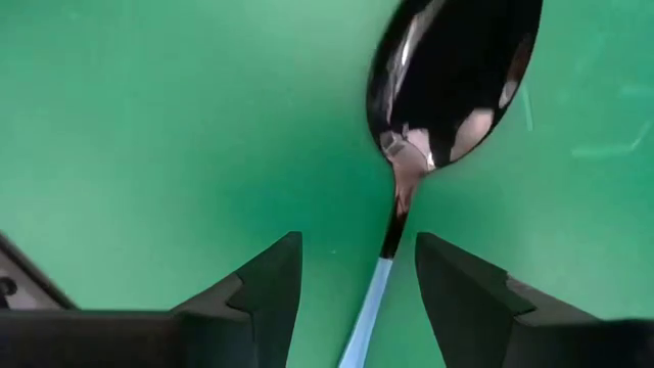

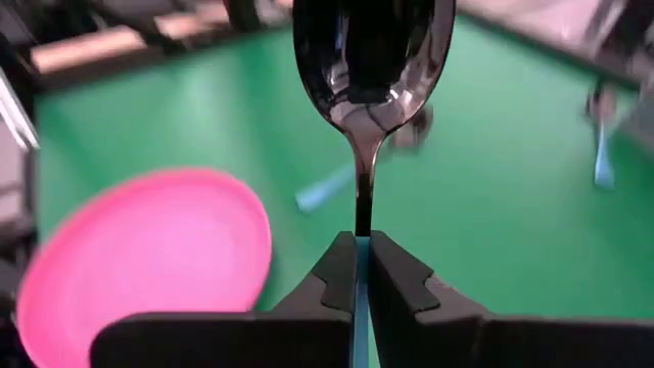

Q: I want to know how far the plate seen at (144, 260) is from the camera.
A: 300 millimeters
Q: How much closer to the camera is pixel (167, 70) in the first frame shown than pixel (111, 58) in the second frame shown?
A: 438 millimeters
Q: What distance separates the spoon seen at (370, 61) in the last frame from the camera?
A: 99 millimeters
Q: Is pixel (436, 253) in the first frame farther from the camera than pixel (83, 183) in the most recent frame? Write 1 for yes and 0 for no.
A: 0
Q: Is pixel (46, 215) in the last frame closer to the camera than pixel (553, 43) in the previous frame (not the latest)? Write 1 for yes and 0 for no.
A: 0
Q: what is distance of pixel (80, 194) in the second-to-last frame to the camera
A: 121 millimeters
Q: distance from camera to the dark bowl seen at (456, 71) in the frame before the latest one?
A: 95 millimeters
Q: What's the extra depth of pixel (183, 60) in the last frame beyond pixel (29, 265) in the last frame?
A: 236 millimeters
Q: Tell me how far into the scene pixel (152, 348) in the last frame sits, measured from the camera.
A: 36 millimeters
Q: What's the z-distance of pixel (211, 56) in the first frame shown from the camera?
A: 107 millimeters
